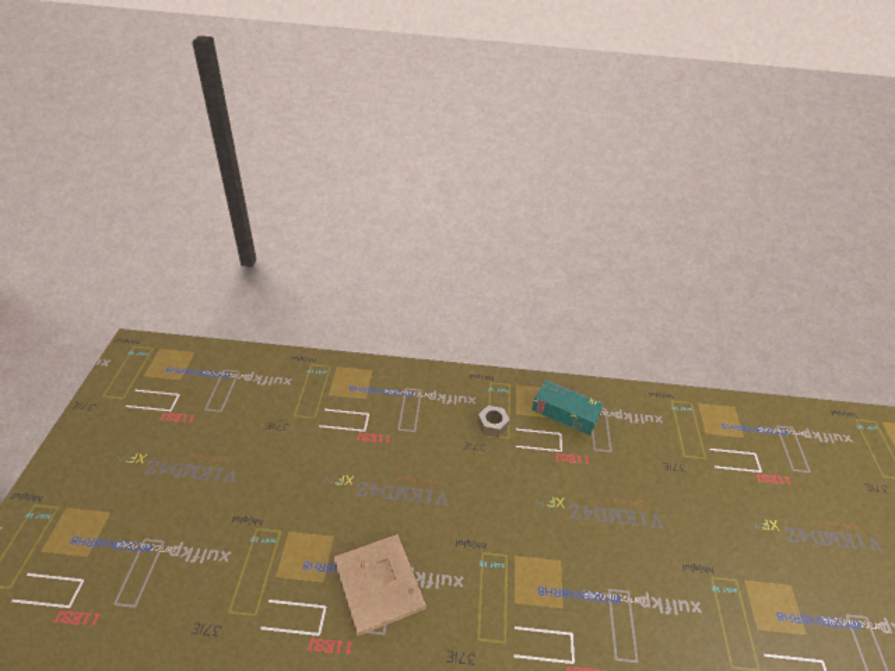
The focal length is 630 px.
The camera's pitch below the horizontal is 44 degrees.
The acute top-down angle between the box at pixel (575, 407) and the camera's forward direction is 65 degrees.
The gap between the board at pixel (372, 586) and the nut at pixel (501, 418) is 0.16 m.
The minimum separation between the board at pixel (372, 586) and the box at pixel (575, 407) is 0.23 m.
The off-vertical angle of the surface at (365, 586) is 90 degrees.
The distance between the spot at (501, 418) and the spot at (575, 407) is 0.09 m.
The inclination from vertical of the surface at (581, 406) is 90 degrees.
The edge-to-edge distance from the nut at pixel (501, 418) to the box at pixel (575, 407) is 0.04 m.
